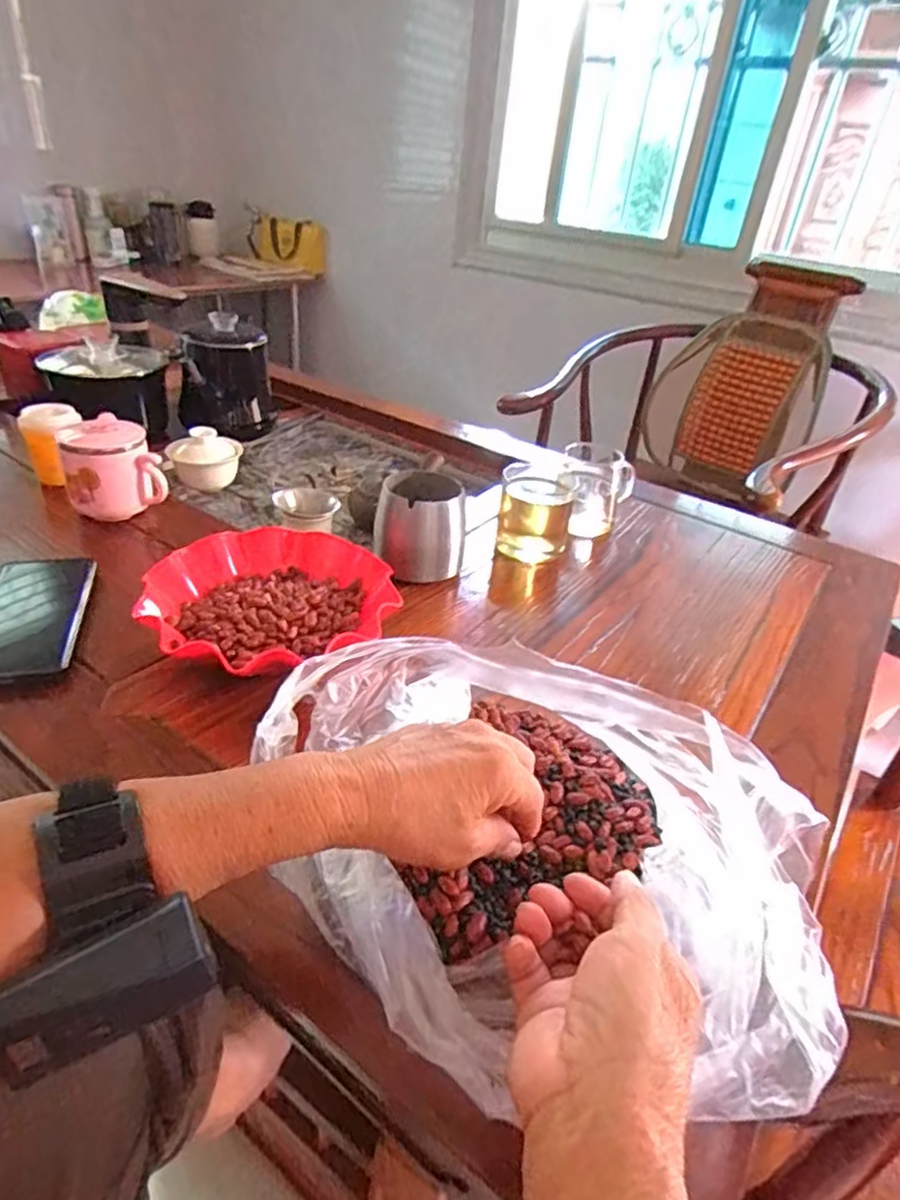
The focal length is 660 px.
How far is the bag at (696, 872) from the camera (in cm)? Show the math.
Edges: (274, 876), (815, 876)
True size ≈ 28.4 cm
Size in pixels = 815 - 274 = 541 px
Depth = focal length * true size / size in pixels = 660 * 28.4 / 541 = 34.6 cm
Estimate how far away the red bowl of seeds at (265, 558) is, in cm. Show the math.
Edges: (135, 620), (391, 571)
True size ≈ 21.2 cm
Size in pixels = sqrt((391 - 135)^2 + (620 - 571)^2) = 261 px
Depth = focal length * true size / size in pixels = 660 * 21.2 / 261 = 53.6 cm
